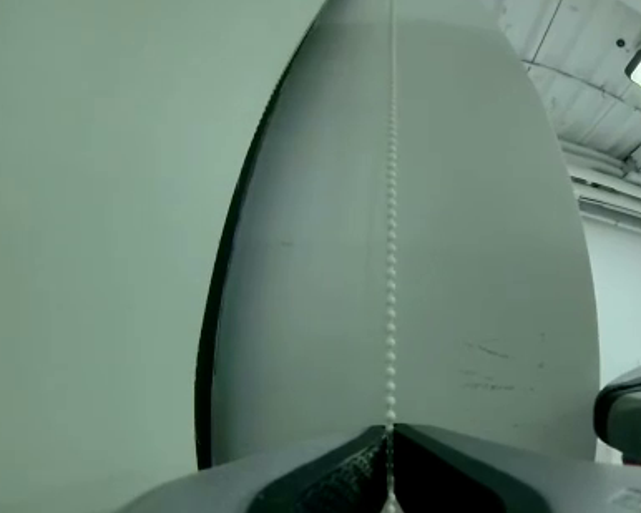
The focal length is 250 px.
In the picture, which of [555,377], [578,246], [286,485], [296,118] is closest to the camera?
[286,485]

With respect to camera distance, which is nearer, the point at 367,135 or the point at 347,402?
the point at 347,402

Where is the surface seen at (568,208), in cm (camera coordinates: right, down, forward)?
(16.9, -4.4, 12.6)

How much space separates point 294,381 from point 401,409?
2.23 inches

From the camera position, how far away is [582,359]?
3.49 inches

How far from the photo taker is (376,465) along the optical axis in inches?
2.86

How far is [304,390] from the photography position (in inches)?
4.62

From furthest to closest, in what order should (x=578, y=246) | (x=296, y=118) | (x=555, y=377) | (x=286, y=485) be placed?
(x=296, y=118) > (x=578, y=246) > (x=555, y=377) > (x=286, y=485)

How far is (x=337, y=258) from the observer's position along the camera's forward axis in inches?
5.56

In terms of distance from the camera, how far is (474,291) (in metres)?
0.12

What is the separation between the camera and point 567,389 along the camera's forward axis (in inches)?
3.34

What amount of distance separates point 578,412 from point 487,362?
74 mm

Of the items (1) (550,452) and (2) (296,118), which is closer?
(1) (550,452)

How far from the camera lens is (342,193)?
157mm

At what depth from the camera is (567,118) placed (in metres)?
1.19

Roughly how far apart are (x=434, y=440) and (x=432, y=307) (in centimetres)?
6.8

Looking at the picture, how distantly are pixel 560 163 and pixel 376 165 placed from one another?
148mm

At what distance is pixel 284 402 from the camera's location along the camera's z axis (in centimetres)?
11.7

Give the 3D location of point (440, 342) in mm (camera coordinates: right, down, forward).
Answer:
(60, 43, 111)

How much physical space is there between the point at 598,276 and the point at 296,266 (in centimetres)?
253.6

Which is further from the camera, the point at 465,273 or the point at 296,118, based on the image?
the point at 296,118

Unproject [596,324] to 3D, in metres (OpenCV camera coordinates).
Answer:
(0.170, 0.034, 0.094)

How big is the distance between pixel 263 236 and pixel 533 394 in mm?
182
